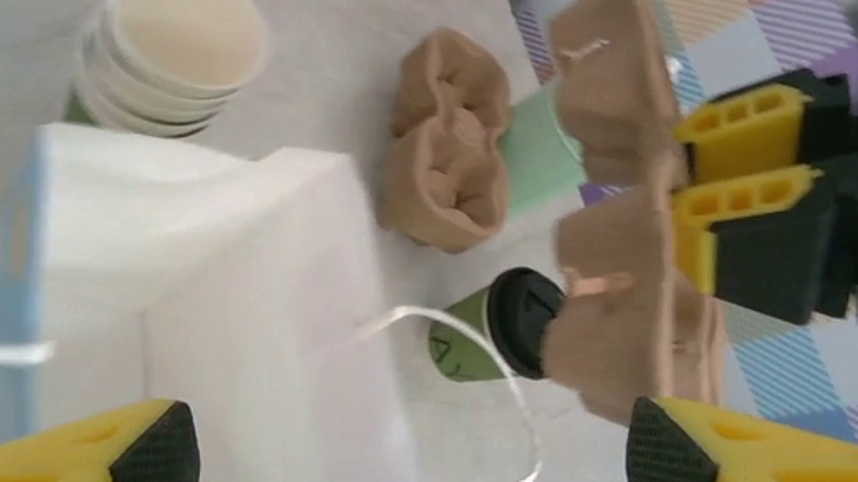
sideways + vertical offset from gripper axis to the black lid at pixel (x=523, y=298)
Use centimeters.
Move the gripper 9.0cm right and 23.2cm down.
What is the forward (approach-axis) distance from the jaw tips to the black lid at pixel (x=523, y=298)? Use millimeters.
353mm more.
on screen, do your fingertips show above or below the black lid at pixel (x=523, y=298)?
In the photo, the fingertips are below the black lid at pixel (x=523, y=298).
